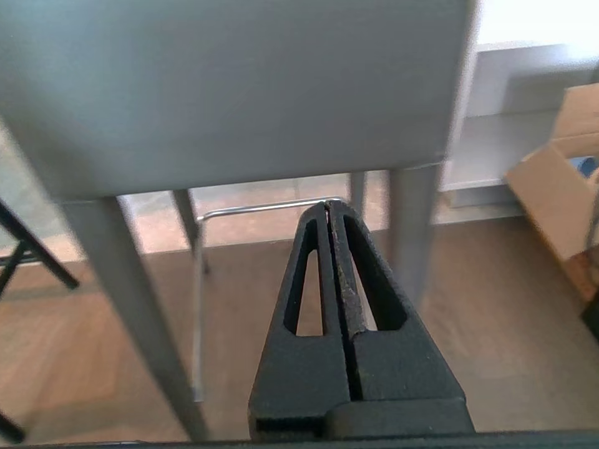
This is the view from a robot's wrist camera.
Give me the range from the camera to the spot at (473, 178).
roughly 40.1 inches

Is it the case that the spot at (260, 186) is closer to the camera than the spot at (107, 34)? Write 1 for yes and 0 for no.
0

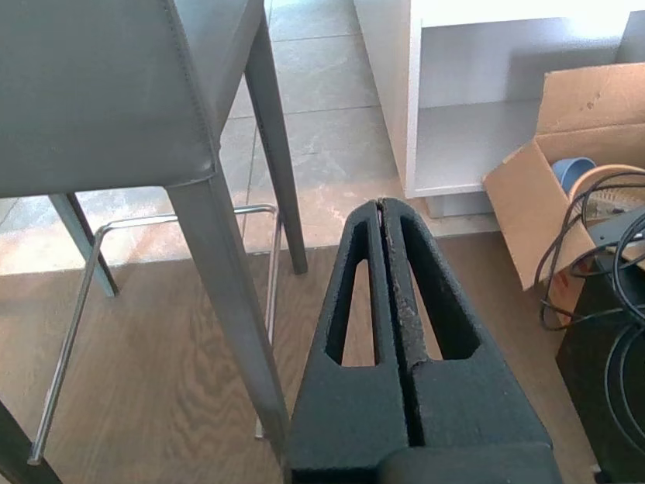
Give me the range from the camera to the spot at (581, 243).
roughly 27.0 inches

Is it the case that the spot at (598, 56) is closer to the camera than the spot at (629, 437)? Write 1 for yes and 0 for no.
0

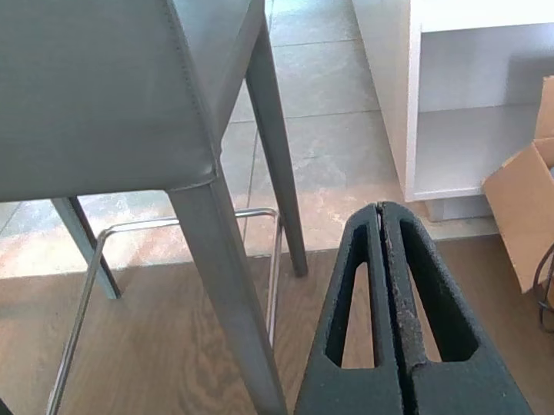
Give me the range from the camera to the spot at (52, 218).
roughly 51.0 inches

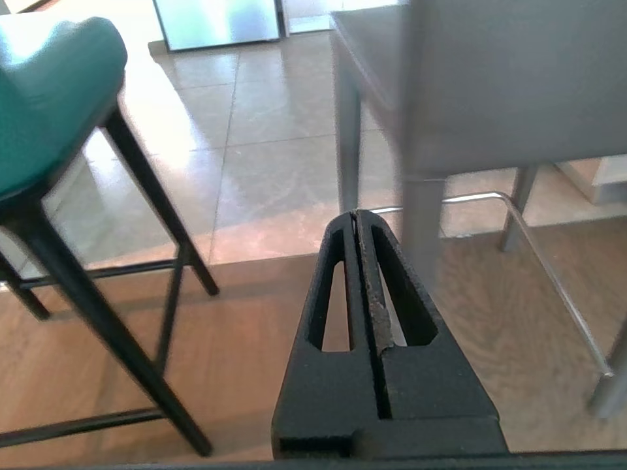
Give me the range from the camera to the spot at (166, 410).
roughly 25.0 inches

